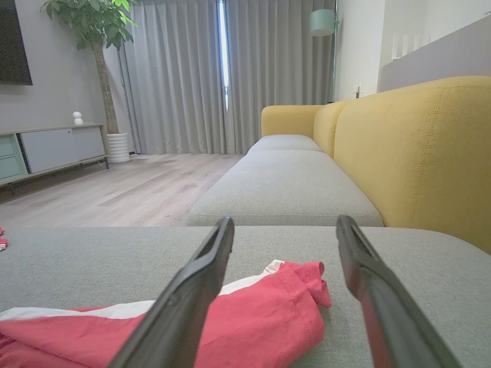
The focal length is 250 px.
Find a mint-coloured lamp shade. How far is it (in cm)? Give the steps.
Position in the image: (322, 23)
Edge pixels: (309, 22), (336, 22)
Span in pixels = 336 - 309 = 27 px
Physical span ~ 29.6 cm
Depth = focal length * physical span / span in pixels = 250 * 29.6 / 27 = 274.1 cm
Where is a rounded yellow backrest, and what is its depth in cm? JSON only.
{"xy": [440, 153], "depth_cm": 56.5}
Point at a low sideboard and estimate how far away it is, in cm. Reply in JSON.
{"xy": [30, 153], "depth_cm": 190.0}
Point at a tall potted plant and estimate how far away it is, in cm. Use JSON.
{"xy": [96, 30], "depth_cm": 264.6}
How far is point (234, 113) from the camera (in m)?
3.584
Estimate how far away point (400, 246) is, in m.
0.432
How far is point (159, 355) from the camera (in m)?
0.061
